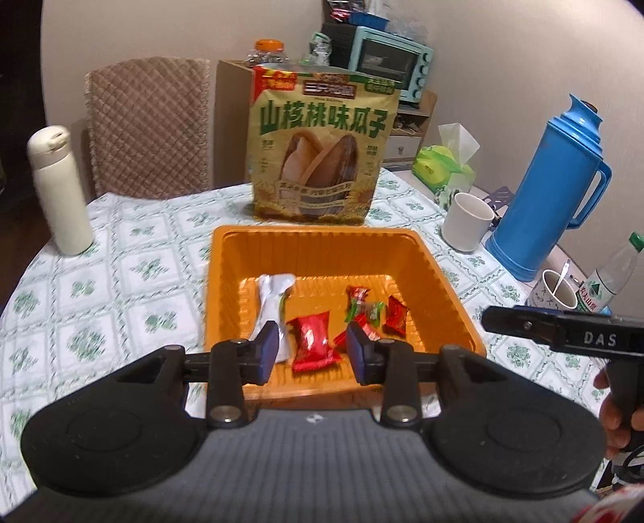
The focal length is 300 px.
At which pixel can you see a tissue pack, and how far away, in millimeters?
(447,165), 637 millimeters

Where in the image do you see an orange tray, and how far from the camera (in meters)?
[314,248], 0.383 meters

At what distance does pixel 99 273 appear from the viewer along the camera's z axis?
0.33 meters

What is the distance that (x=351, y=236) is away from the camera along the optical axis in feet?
1.27

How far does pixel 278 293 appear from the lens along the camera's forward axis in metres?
0.34

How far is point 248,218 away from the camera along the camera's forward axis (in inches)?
18.74

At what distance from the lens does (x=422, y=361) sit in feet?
0.30

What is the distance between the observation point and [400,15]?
1.03 m

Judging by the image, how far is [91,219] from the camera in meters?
0.41

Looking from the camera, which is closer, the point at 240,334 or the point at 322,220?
the point at 240,334

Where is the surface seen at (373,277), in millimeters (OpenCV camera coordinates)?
(84, 32, 423)

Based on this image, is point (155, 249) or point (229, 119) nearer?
point (155, 249)

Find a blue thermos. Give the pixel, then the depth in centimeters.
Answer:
(552, 193), 38.9 centimeters

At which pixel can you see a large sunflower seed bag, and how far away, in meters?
(322, 149), 0.394 meters

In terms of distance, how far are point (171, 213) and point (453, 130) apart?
637mm

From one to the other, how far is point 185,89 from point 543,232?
1.07 metres

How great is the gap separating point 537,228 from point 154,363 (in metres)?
0.58

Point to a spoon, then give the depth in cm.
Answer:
(564, 271), 40.2 cm

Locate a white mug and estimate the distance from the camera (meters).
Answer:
(467, 221), 0.468 meters

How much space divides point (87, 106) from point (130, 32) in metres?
0.34

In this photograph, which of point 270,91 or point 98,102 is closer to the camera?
point 270,91

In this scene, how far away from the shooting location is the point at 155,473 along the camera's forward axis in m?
0.04

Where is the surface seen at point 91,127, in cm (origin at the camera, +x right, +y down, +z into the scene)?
(-72.2, -41.2, 70.8)
